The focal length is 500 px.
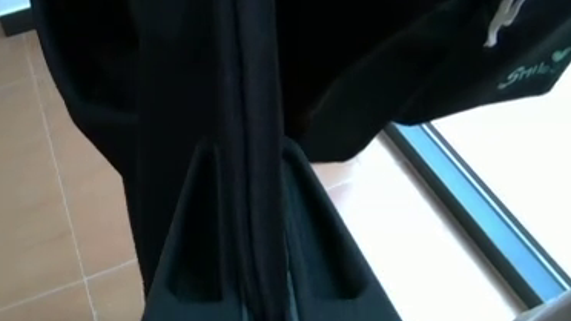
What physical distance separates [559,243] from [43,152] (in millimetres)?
1417

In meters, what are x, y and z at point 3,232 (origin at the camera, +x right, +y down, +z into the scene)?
(-0.767, 0.198, 1.250)

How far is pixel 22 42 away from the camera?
172.0 cm

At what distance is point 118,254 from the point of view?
4.082 feet

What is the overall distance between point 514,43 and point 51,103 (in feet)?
4.581

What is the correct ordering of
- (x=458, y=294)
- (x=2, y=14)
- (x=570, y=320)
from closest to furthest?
1. (x=570, y=320)
2. (x=458, y=294)
3. (x=2, y=14)

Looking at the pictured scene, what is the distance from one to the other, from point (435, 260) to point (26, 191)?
1.126 metres

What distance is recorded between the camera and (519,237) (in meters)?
1.295

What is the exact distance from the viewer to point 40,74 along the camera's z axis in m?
1.621

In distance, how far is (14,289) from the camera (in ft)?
3.797

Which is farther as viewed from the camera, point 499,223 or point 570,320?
point 499,223

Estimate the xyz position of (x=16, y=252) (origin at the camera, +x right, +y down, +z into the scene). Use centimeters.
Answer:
(-71.2, 24.5, 121.9)

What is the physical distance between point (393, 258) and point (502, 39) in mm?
814

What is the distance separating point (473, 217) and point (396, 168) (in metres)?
0.254

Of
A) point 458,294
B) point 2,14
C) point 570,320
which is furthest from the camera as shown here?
point 2,14

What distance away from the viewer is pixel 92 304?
115.6 cm

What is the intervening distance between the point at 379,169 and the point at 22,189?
1037 mm

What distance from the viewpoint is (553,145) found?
4.548ft

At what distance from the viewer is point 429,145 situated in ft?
4.808

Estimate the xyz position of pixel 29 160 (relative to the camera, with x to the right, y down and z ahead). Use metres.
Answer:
(-0.773, 0.000, 1.405)

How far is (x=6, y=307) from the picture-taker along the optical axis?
112.8cm

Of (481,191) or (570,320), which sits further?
(481,191)
